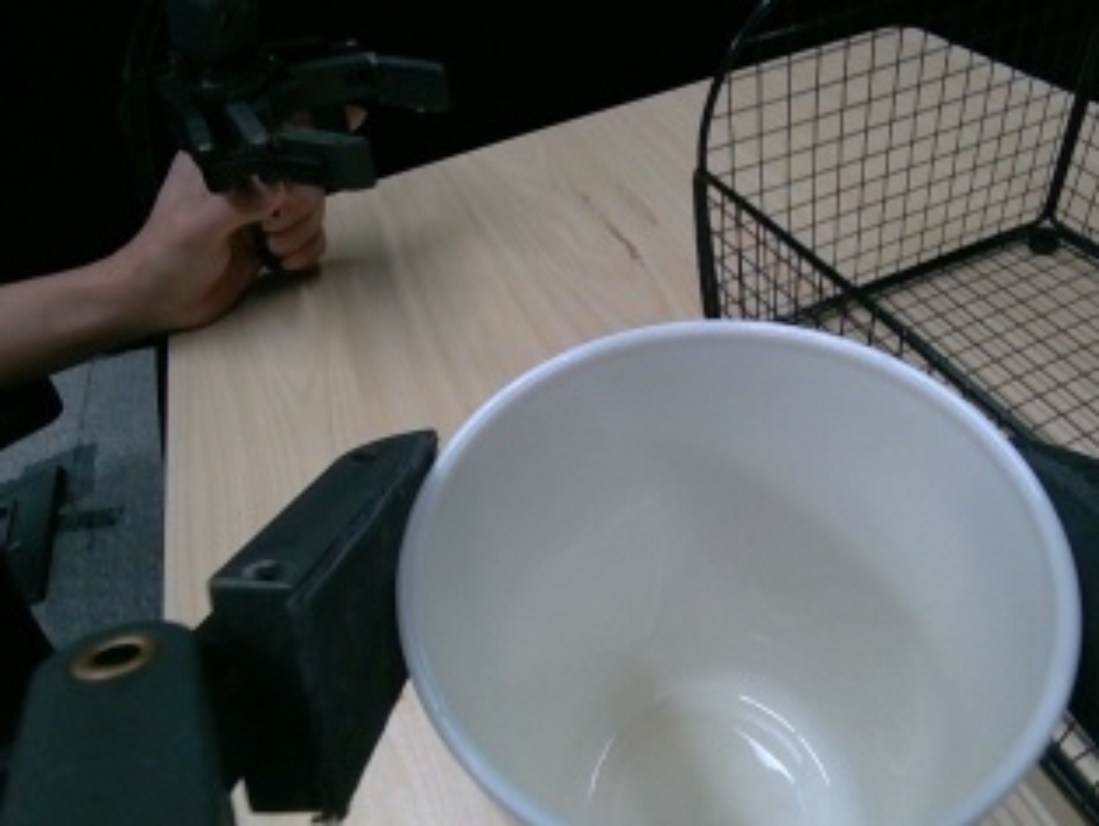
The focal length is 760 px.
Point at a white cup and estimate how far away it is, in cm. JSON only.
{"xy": [740, 579], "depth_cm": 10.9}
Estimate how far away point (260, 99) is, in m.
0.375
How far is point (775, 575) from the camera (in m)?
0.106
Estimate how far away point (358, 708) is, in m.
0.068
